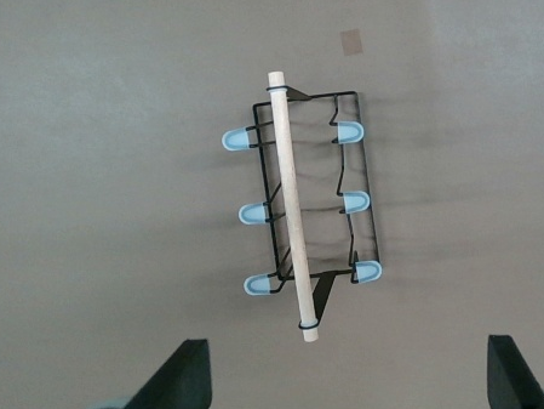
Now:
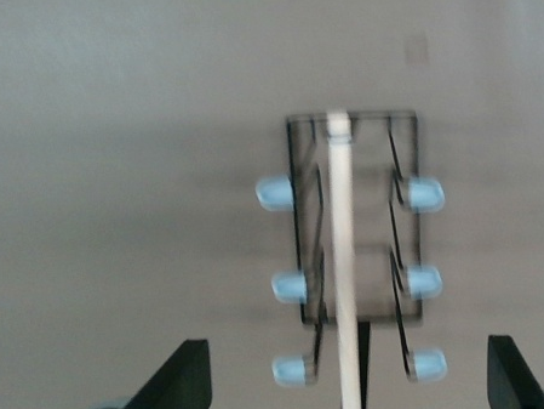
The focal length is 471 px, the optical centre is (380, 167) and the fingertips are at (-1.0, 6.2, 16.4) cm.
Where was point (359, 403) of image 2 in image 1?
[312, 304]
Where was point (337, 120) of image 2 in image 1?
[274, 75]
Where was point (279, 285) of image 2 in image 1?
[245, 216]
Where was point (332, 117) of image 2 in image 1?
[270, 73]
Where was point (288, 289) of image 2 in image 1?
[252, 216]
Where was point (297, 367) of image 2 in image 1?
[263, 281]
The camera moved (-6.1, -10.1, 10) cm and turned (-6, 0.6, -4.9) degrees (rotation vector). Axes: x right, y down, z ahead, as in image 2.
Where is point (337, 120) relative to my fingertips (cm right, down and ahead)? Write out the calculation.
Same point in image 1: (274, 75)
Lens distortion: small
Corrected for the turn = (274, 75) rotated by (6, -0.6, 4.9) degrees = (276, 13)
Parallax in y = 13 − 120 = -107 px
Pixels from centre = 13 − 167 = -154 px
Depth = (focal length × move down − pixels from centre × move ahead) / parallax = (471 × (-10.1) − (-154) × 10) / (-107) = (-4757.1 − (-1540)) / (-107) = -3217.1 / (-107) = 30.1 cm
Right of the camera = (x − centre x) × depth / focal length = (337 − 380) × 30.1 / 471 = -2.7 cm
Down from the camera = (y − centre y) × depth / focal length = (120 − 167) × 30.1 / 471 = -3.0 cm
From the fingertips = (right, down, depth) − fingertips = (-2.7, -3.0, 30.1) − (-1.0, 6.2, 16.4) = (-1.7, -9.2, 13.7) cm
Is that point where the fingertips would close? no
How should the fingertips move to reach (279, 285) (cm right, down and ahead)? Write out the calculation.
Same point in image 1: (245, 216)
Lens distortion: small
Corrected for the turn = (245, 216) rotated by (6, -0.6, 4.9) degrees = (239, 155)
Parallax in y = 155 − 285 = -130 px
Pixels from centre = 155 − 167 = -12 px
Depth = (focal length × move down − pixels from centre × move ahead) / parallax = (471 × (-10.1) − (-12) × 10) / (-130) = (-4757.1 − (-120)) / (-130) = -4637.1 / (-130) = 35.7 cm
Right of the camera = (x − centre x) × depth / focal length = (279 − 380) × 35.7 / 471 = -7.7 cm
Down from the camera = (y − centre y) × depth / focal length = (285 − 167) × 35.7 / 471 = 8.9 cm
From the fingertips = (right, down, depth) − fingertips = (-7.7, 8.9, 35.7) − (-1.0, 6.2, 16.4) = (-6.7, 2.7, 19.3) cm
Is that point where the fingertips would close? no
